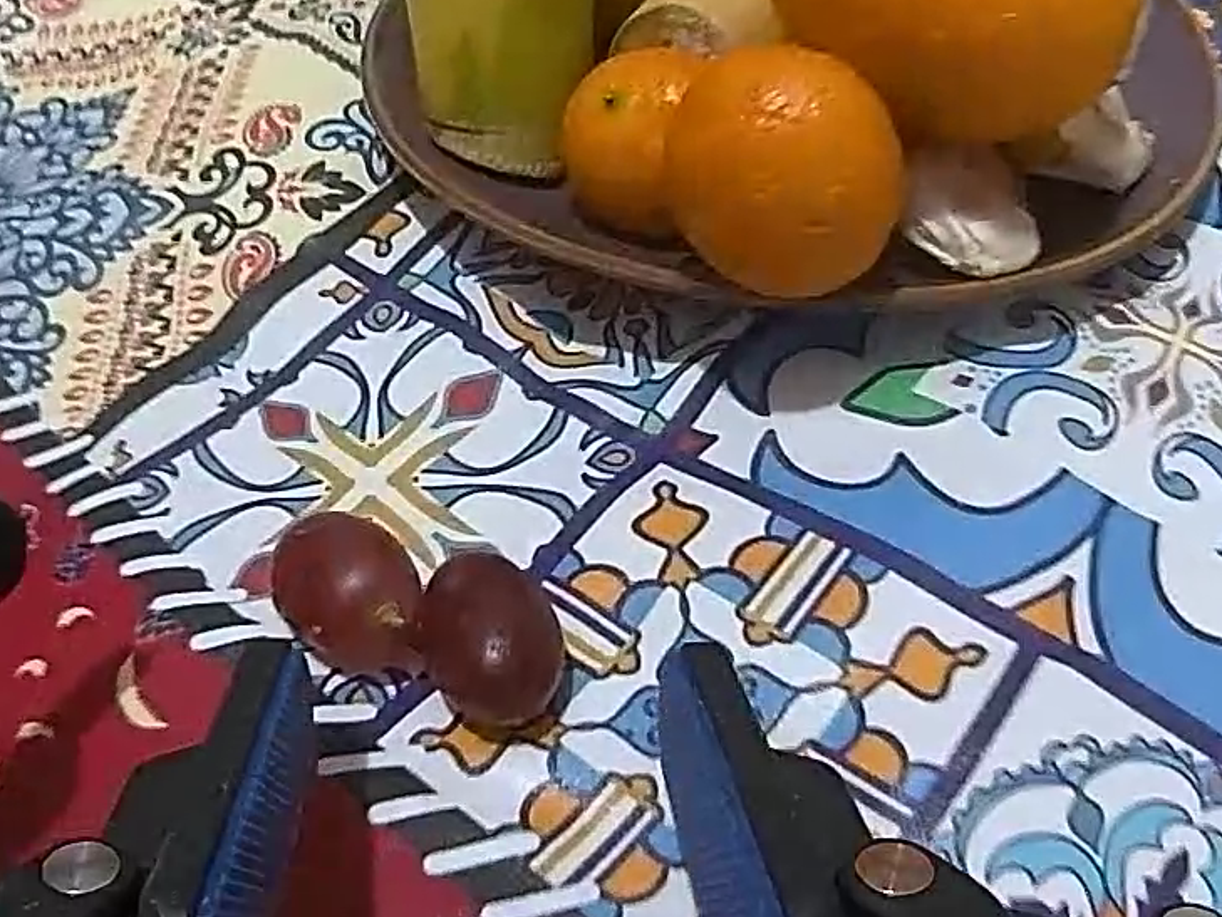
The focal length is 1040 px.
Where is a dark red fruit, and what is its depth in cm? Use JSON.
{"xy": [483, 631], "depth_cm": 13.3}
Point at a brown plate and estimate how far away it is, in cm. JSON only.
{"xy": [1172, 86], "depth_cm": 17.0}
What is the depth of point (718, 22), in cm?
17.1
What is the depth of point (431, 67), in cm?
18.9
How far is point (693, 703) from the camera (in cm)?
10.4
